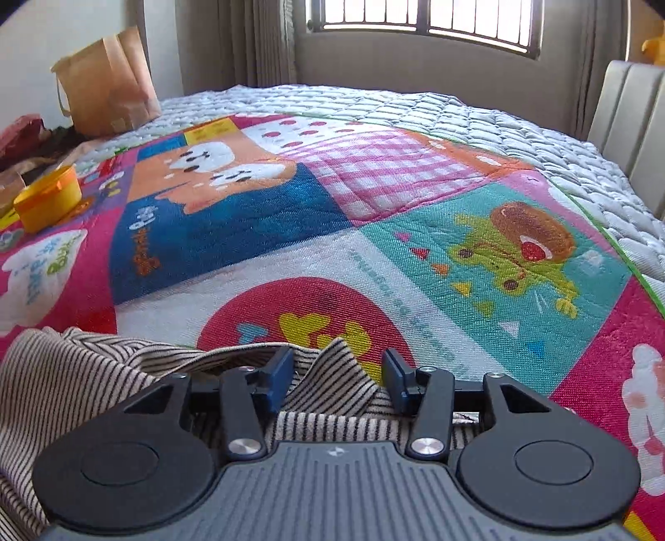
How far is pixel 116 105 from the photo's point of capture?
631mm

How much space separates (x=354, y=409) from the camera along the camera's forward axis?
0.108 m

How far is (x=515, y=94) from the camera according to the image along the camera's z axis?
1.264m

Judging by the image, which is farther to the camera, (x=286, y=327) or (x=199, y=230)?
(x=199, y=230)

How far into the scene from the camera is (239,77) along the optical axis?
1.683 m

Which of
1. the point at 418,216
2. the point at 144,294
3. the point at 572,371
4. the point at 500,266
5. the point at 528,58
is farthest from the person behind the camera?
the point at 528,58

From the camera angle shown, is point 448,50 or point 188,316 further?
point 448,50

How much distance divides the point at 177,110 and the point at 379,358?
1.052 m

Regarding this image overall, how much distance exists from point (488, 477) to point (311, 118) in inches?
23.50

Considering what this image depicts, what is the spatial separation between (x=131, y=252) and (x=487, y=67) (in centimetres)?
183.1

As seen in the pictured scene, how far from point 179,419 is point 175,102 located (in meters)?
1.290

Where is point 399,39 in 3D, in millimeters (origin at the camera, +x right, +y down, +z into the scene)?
(351, -1370, 1326)

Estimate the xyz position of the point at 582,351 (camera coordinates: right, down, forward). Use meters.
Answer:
(0.156, 0.044, 0.149)

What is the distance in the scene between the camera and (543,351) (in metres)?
0.154

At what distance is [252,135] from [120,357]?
454 mm

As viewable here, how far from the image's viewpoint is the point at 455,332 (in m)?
0.171

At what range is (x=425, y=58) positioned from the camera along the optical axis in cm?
135.3

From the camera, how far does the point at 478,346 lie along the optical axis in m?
0.162

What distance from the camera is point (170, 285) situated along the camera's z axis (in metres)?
0.197

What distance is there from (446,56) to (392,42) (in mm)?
313

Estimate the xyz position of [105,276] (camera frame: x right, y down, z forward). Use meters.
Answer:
(-0.173, -0.004, 0.185)

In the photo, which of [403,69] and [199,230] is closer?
[199,230]

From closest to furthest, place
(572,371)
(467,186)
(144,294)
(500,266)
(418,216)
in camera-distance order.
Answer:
(572,371) → (144,294) → (500,266) → (418,216) → (467,186)
